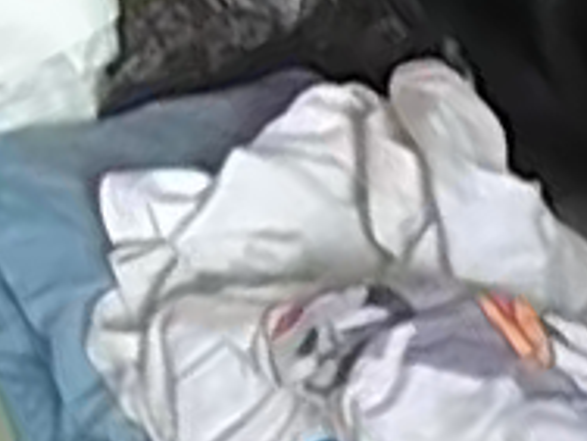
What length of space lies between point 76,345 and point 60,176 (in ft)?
0.284

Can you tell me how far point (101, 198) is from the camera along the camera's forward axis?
2.533ft

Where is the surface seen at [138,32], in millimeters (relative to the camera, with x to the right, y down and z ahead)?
(-75, -91, 875)

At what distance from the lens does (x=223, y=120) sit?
873 millimetres

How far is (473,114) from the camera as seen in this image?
2.705 ft

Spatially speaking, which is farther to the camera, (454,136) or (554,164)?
(554,164)

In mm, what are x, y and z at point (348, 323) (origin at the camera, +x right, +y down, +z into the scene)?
(21, 41, 725)

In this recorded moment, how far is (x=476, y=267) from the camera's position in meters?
0.771

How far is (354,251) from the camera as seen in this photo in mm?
787

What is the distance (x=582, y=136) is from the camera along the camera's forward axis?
3.201ft

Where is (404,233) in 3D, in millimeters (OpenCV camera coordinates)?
(46, 5, 776)

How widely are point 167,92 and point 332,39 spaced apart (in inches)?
3.60

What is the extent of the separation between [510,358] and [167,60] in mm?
260

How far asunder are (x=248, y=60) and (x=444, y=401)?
25.8 cm

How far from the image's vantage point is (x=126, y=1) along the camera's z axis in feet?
2.875

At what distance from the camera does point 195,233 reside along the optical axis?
2.546 feet

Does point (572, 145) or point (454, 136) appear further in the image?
point (572, 145)

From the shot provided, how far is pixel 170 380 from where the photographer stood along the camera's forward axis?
742 mm

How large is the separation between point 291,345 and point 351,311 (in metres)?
0.028

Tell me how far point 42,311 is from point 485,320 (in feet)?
0.633
